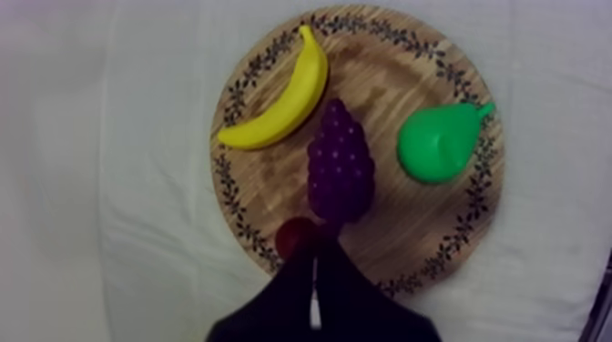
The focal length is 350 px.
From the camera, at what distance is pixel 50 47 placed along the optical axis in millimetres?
383

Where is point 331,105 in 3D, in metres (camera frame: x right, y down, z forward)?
(0.024, -0.067, 0.339)

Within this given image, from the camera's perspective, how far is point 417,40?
323 mm

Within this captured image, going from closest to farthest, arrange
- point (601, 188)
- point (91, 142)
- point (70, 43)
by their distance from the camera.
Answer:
point (601, 188) < point (70, 43) < point (91, 142)

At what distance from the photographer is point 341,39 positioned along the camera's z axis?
0.352 meters

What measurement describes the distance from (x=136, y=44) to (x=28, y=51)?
6.63 inches

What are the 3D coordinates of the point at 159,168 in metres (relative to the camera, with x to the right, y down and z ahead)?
(-0.204, -0.007, 0.463)

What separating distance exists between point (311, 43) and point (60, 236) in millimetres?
478

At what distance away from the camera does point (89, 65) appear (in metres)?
0.458

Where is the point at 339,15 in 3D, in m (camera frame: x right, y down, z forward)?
(0.035, -0.168, 0.347)

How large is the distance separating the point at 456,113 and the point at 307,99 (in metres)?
0.145

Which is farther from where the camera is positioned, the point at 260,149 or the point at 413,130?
the point at 260,149

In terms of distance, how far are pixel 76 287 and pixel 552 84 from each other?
74.6 cm

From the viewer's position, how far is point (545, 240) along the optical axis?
30.8 centimetres

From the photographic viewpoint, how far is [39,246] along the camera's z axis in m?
0.422

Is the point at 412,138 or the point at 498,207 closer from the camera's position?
the point at 412,138

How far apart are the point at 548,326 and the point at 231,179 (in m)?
0.424

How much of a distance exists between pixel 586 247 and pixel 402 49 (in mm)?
299

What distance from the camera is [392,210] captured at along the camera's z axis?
0.362 metres

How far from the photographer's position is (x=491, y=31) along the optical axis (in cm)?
30.4

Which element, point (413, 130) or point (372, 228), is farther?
point (372, 228)

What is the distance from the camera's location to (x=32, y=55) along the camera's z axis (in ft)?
1.174

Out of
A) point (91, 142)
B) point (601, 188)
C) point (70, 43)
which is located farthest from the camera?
point (91, 142)
